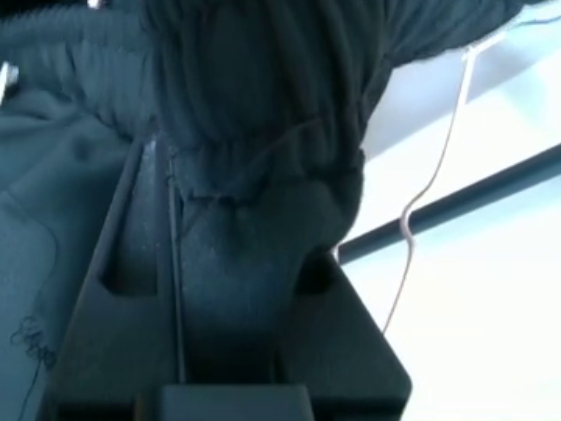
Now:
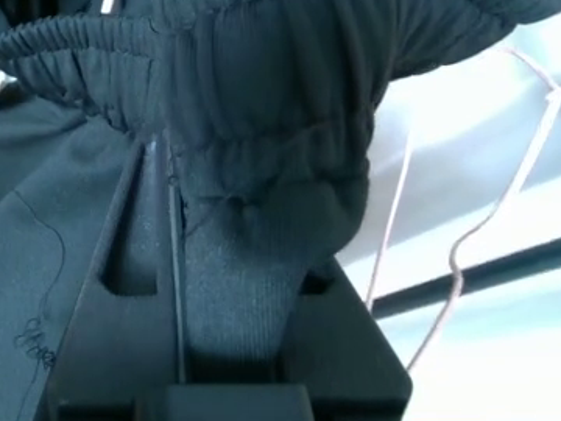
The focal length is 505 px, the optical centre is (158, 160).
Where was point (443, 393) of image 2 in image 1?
[395, 303]
